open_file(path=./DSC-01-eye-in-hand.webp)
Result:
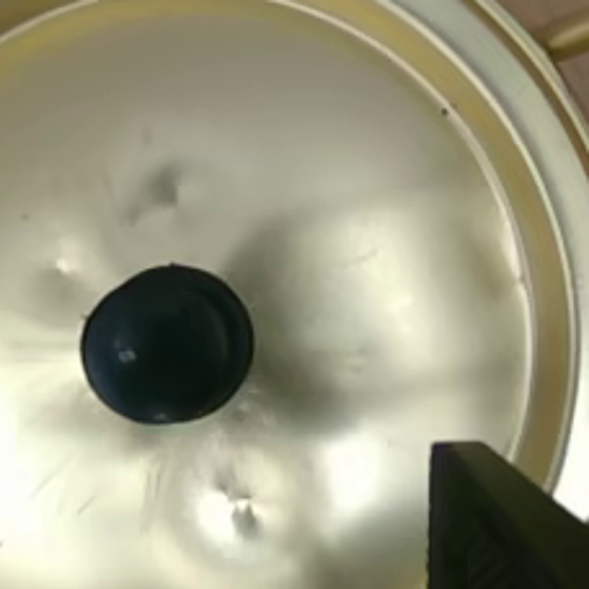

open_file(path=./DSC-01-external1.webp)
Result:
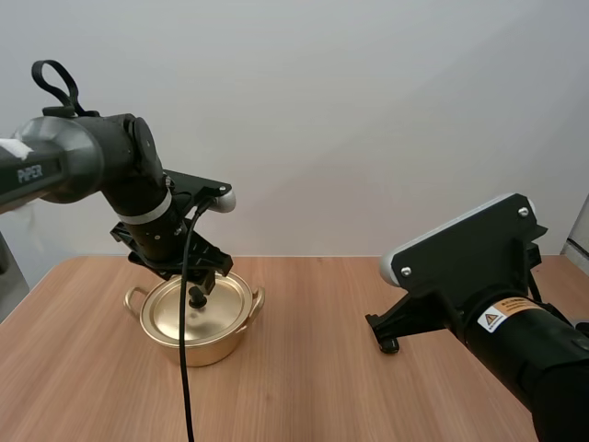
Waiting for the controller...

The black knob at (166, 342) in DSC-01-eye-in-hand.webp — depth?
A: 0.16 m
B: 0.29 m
A
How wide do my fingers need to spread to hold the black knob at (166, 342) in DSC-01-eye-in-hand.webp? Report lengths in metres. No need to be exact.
0.03 m
